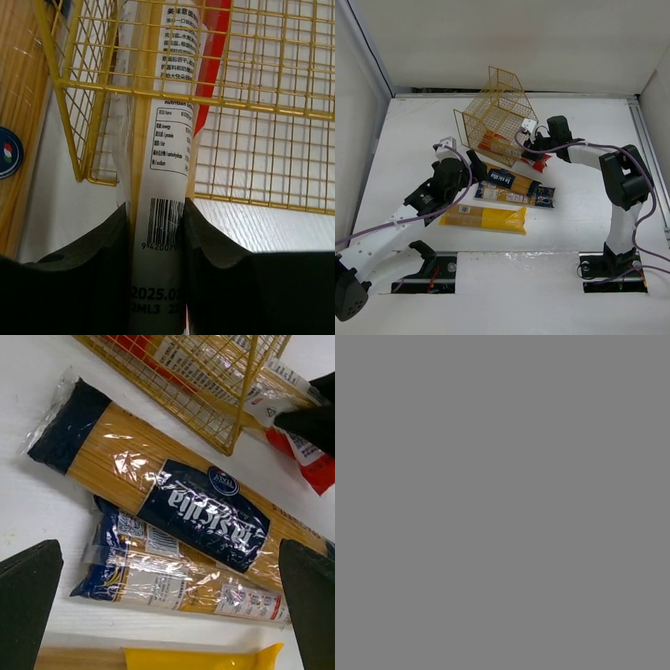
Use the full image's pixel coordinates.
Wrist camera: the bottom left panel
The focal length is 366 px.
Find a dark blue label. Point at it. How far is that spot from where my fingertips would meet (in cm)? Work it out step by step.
Where the fingertips would meet: at (167, 547), depth ~ 14.9 cm
Dark blue label: at (198, 511), depth ~ 28.8 cm
Forward = object depth - fingertip depth = 28.8 - 14.9 = 13.9 cm
Right of the fingertips ~ 1.9 cm
Down from the fingertips ~ -1.3 cm
Straight-line distance = sqrt(forward**2 + right**2 + down**2) = sqrt(13.9**2 + 1.9**2 + (-1.3)**2) = 14.1 cm
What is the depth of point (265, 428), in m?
0.355
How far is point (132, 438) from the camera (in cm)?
28.3
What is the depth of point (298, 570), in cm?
12.5
